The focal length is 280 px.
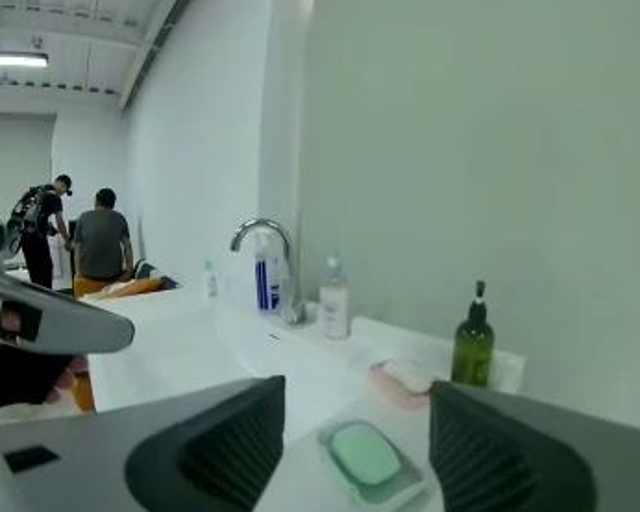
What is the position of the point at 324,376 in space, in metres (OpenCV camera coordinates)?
(0.006, 0.242, 0.540)

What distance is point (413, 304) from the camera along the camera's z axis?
28.20 inches

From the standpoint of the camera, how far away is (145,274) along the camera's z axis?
2136 millimetres

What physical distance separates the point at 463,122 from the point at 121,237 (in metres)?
2.826

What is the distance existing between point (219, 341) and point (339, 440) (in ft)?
2.074

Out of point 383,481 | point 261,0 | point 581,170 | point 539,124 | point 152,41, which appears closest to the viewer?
point 383,481

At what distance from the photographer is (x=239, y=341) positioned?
30.30 inches

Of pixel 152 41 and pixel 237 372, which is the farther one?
pixel 152 41

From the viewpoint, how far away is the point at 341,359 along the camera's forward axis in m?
0.525

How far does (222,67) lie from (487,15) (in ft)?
3.532

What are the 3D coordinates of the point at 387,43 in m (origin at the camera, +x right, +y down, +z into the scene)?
(0.185, -0.633, 0.685)

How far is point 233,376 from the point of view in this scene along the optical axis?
68.9 centimetres

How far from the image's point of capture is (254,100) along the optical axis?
0.893m

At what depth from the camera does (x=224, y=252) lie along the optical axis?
3.620 ft

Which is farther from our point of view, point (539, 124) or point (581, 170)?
point (539, 124)

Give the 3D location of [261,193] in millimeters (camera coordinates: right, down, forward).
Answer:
(-194, -205, 904)

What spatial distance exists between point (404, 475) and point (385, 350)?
29.8 centimetres

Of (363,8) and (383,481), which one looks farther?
(363,8)

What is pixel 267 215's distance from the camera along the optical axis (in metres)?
0.925

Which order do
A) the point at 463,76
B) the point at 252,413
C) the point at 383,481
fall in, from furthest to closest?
the point at 463,76 → the point at 383,481 → the point at 252,413

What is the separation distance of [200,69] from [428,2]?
4.050 ft

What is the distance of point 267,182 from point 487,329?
78.3 centimetres

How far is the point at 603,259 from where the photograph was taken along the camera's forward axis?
0.393 metres
